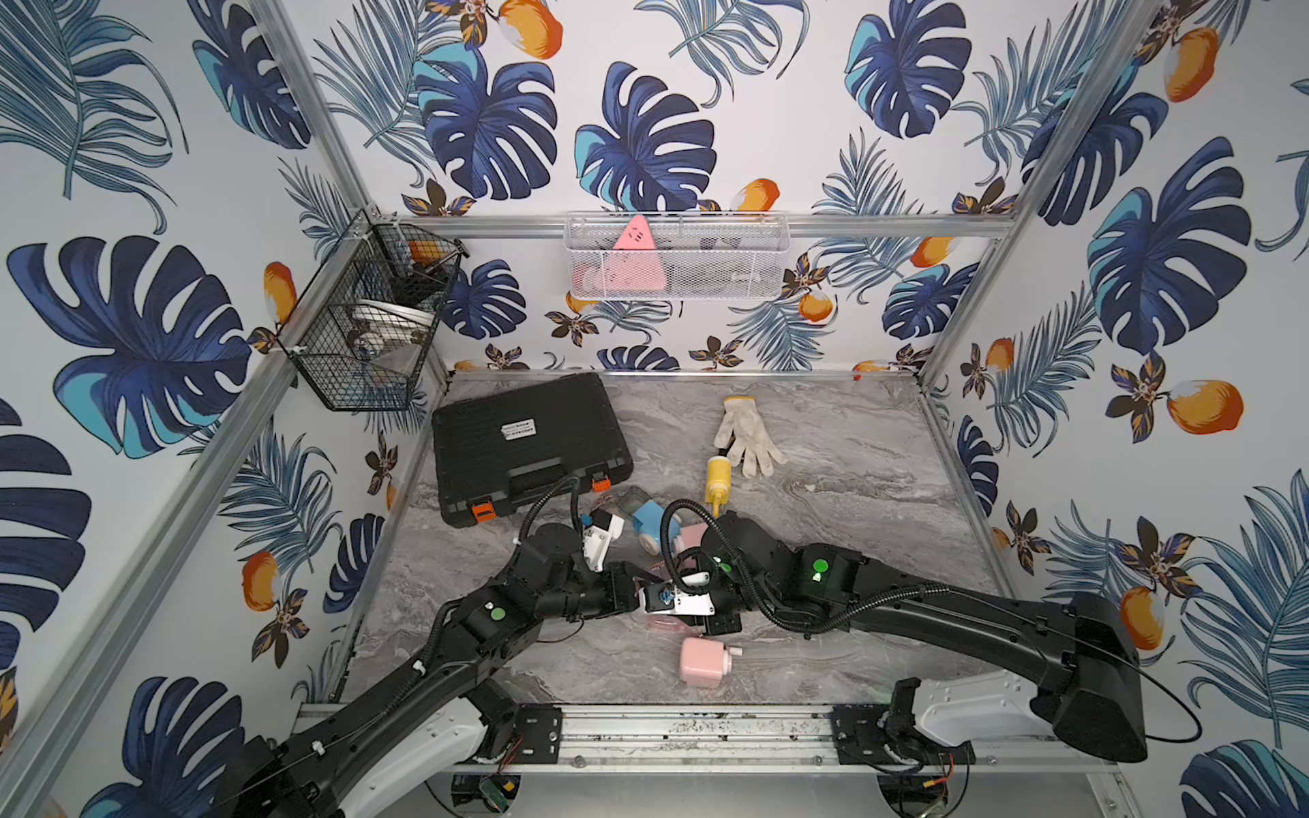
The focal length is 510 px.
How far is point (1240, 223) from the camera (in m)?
0.580
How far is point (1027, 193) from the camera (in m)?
0.901
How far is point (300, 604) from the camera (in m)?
0.788
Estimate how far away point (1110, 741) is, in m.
0.426
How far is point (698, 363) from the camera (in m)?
1.267
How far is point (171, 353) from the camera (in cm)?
57.1
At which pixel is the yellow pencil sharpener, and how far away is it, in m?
(718, 487), 0.958 m
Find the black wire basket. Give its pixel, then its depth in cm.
(366, 339), 84.4 cm
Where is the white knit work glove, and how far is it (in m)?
(752, 443), 1.082 m
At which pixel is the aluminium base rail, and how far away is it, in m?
(768, 739), 0.773 m
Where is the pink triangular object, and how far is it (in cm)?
(634, 264), 92.3 cm
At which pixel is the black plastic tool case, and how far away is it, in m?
(498, 450), 1.015 m
